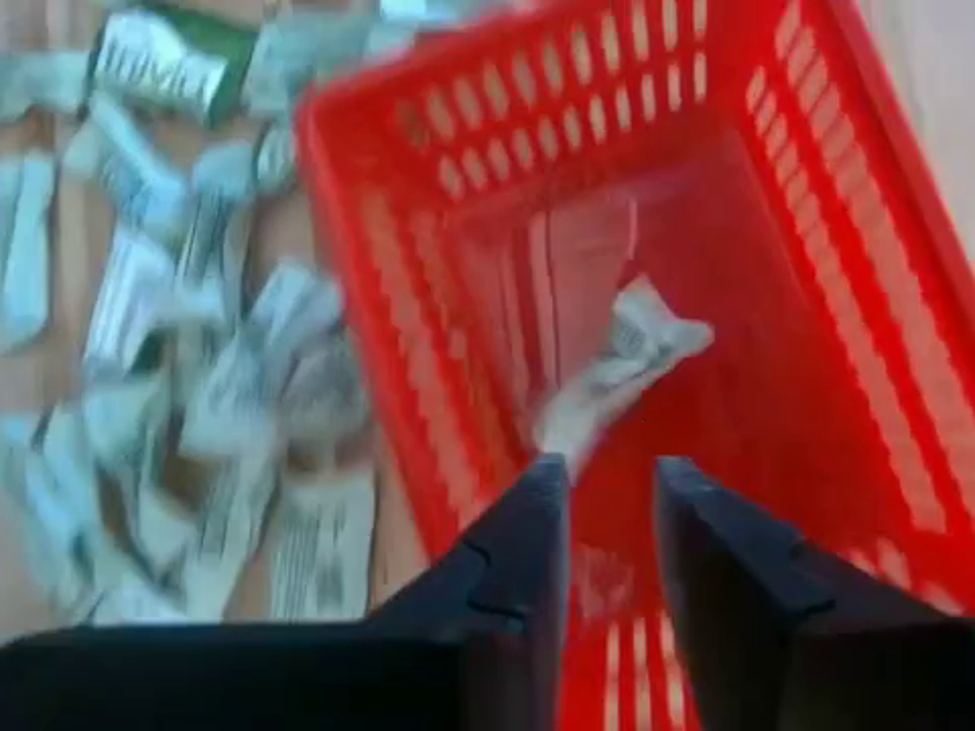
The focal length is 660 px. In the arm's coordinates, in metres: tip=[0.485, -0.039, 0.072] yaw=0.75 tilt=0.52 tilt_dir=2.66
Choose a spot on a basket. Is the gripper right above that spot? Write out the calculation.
Basket: pixel (951, 409)
Spot straight below the gripper: (643, 471)
Error right in the picture ≈ 0.064 m
Error up in the picture ≈ 0.013 m
Picture right, in the arm's axes = (cos(yaw), sin(yaw)) = (cos(0.75), sin(0.75)) = (0.732, 0.682)
Picture up, in the arm's axes = (-sin(yaw), cos(yaw)) = (-0.682, 0.732)
Move = error right · picture right + error up · picture up = 0.064 · (0.732, 0.682) + 0.013 · (-0.682, 0.732) = (0.038, 0.053) m
Target = tip + move = (0.485, -0.039) + (0.038, 0.053) = (0.523, 0.014) m
Distance to move = √(0.038² + 0.053²) = 0.065 m
Lined up (within 0.02 m)? 0.065 ≥ 0.02, so no
